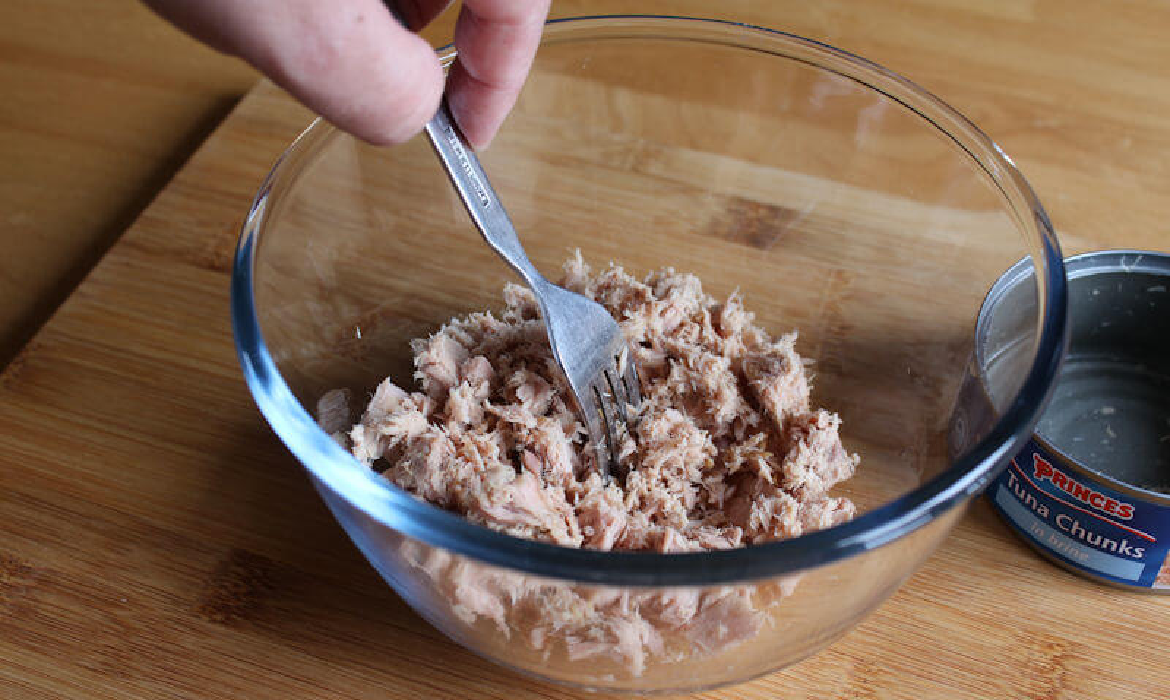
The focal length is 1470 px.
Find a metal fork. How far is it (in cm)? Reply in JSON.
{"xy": [559, 307], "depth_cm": 43.9}
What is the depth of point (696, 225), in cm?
52.1
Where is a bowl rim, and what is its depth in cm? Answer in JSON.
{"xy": [676, 564], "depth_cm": 33.0}
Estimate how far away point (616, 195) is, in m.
0.525
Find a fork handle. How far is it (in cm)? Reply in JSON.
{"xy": [478, 193], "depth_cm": 41.7}
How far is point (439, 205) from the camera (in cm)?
48.7
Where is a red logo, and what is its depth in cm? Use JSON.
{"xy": [1080, 490], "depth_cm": 42.0}
